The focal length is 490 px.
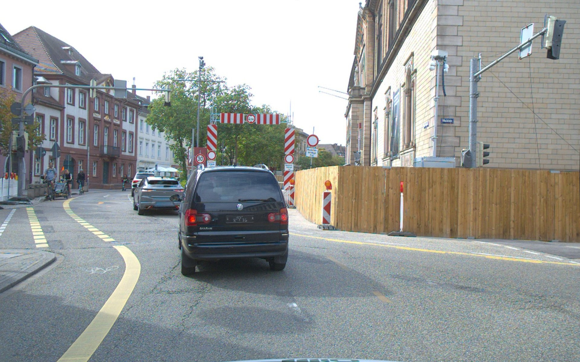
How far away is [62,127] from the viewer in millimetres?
49401

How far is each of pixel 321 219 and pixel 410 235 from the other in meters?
4.03

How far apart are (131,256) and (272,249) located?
12.7 feet

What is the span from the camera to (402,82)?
28.2m

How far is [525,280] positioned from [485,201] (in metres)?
6.86

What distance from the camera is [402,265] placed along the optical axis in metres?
9.11

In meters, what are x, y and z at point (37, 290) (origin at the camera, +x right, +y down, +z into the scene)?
(-3.64, 1.51, 6.89)

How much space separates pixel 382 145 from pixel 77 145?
1319 inches

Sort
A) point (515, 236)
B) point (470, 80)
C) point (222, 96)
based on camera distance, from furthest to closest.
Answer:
1. point (222, 96)
2. point (470, 80)
3. point (515, 236)

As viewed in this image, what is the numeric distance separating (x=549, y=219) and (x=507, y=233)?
50.5 inches

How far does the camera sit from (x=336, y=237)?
13493 millimetres

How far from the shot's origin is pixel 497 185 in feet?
47.7

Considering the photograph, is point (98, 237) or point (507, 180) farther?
point (507, 180)

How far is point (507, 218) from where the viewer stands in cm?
1450

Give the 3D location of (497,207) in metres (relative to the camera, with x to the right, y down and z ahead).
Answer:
(6.03, 0.83, 14.55)

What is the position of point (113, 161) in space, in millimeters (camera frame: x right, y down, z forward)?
(-22410, -1925, 60251)

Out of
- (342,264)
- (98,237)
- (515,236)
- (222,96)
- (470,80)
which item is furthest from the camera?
(222,96)

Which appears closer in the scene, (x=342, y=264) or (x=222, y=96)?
(x=342, y=264)

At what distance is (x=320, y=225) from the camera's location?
1609 cm

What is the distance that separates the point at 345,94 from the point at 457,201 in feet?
136

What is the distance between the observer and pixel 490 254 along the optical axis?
10839 millimetres

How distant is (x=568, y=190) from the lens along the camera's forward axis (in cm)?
1451

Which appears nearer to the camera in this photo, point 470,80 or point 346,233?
point 346,233
